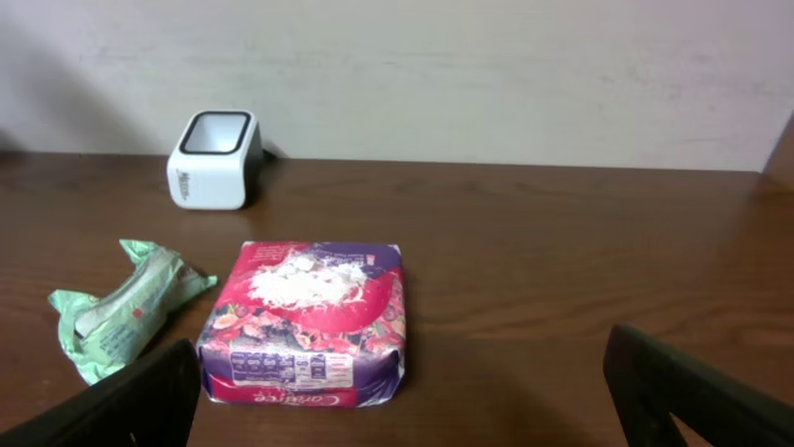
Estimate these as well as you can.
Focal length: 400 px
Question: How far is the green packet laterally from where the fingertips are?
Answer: left by 19.3 centimeters

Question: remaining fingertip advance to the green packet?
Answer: approx. 14.2 centimeters

